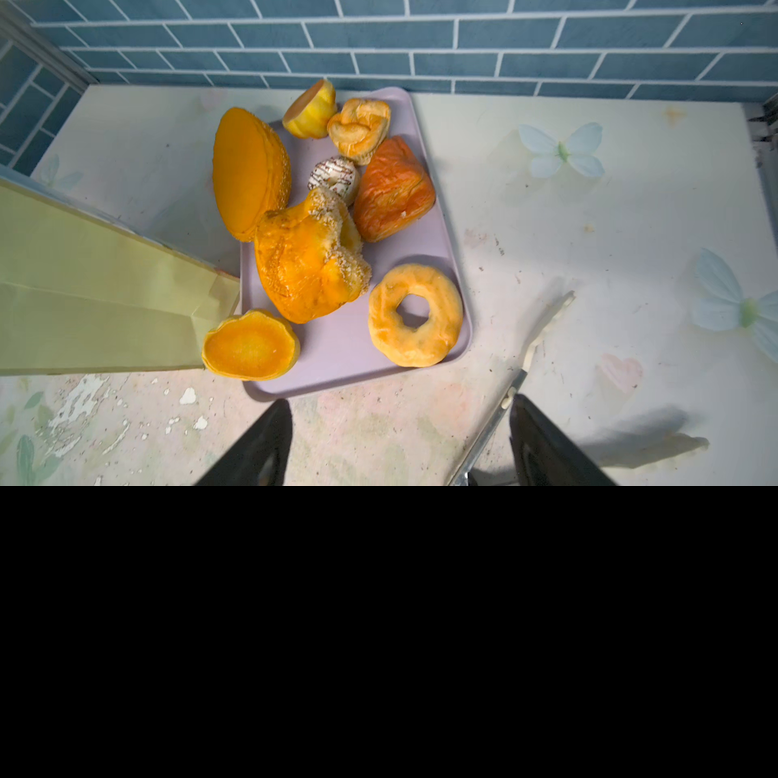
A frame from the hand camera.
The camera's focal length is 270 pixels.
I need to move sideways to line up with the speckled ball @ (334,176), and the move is 0.077 m to the left.
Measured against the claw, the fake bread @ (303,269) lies left.
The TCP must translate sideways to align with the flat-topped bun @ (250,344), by 0.150 m to the left.
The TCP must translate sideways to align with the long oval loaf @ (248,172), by 0.181 m to the left.
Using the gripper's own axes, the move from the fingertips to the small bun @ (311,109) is 0.108 m to the left, 0.084 m up and 0.347 m forward.
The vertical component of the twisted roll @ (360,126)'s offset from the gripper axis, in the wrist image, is 0.066 m up.
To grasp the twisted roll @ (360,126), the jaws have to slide left.
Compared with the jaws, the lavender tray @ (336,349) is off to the left.
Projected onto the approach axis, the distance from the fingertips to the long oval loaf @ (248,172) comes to 0.292 m.
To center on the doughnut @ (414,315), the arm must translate right.
